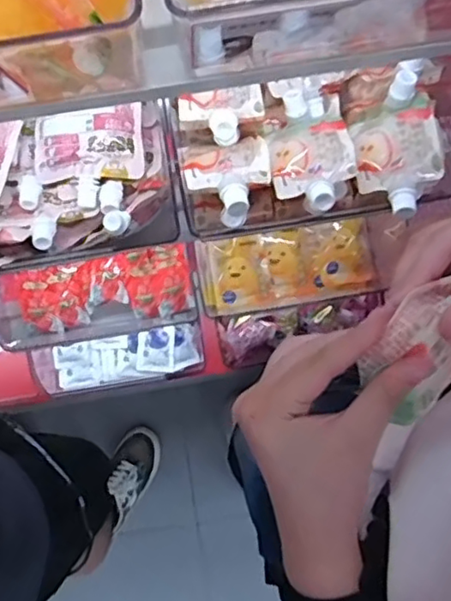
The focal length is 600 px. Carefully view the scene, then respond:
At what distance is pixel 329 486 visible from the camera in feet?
0.938

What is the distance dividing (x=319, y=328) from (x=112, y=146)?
1.733 ft

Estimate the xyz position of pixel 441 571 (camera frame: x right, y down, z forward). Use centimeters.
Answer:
(9.9, 12.4, 27.7)

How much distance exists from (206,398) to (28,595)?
3.012 ft

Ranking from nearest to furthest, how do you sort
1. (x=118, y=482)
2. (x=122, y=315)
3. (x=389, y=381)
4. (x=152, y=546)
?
1. (x=389, y=381)
2. (x=122, y=315)
3. (x=118, y=482)
4. (x=152, y=546)

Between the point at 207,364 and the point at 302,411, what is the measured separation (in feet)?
2.208

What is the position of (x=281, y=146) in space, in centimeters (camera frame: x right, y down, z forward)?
(4.7, -12.8, 49.1)

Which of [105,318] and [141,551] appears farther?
[141,551]

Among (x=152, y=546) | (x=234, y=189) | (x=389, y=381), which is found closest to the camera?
(x=389, y=381)

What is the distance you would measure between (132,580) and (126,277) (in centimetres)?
122.4

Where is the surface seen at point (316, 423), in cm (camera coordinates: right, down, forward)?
(4.3, 5.9, 28.5)

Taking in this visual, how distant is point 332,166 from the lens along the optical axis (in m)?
0.478

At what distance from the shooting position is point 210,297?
0.802m

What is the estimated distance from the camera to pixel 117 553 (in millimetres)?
1665

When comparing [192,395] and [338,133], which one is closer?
[338,133]

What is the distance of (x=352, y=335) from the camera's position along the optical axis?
0.973ft

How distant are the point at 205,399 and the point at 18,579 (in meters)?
0.934

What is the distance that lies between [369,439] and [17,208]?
1.195 ft

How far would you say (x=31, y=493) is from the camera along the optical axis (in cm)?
67.1

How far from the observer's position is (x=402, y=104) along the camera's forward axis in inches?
19.58

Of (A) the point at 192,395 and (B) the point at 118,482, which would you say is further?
(A) the point at 192,395

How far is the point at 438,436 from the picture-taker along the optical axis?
1.118ft

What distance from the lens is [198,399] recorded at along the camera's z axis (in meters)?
1.519
